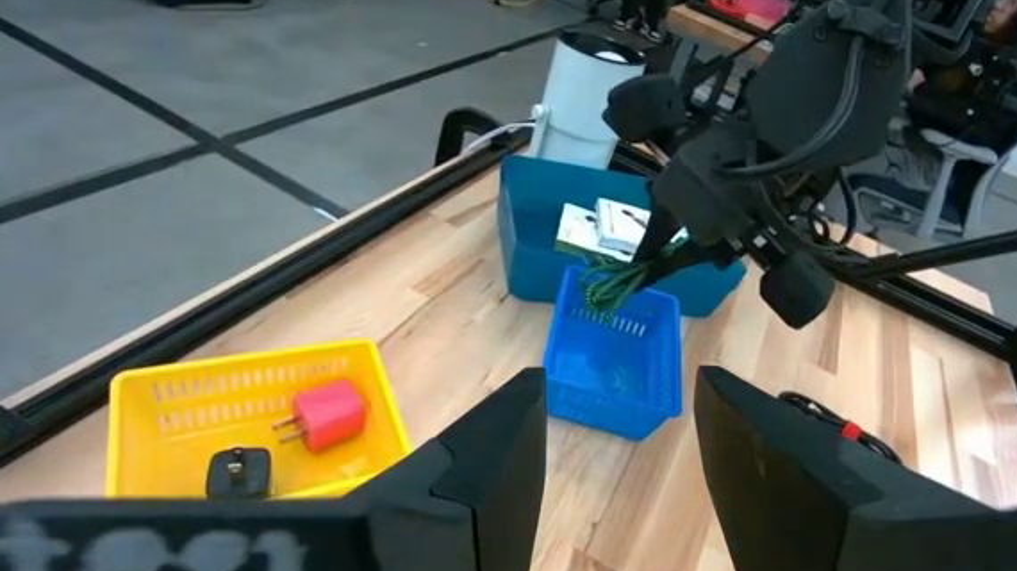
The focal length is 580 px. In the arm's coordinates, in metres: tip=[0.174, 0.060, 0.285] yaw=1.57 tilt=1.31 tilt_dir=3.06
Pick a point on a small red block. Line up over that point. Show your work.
Small red block: at (329, 411)
Where the gripper would land: below the image
Gap right in the image ≈ -0.109 m
Gap up in the image ≈ 0.189 m
Image right, in the arm's axes = (cos(yaw), sin(yaw)) = (cos(1.57), sin(1.57)) = (0.001, 1.000)
Image up, in the arm's axes = (-sin(yaw), cos(yaw)) = (-1.000, 0.001)
Move = gap right · image right + gap up · image up = -0.109 · (0.001, 1.000) + 0.189 · (-1.000, 0.001) = (-0.189, -0.109) m
Target = tip + move = (0.174, 0.060) + (-0.189, -0.109) = (-0.015, -0.049) m
Length of the move = √((-0.189)² + (-0.109)²) = 0.218 m
Lined up to begin with (within 0.02 m)? 0.218 ≥ 0.02, so no
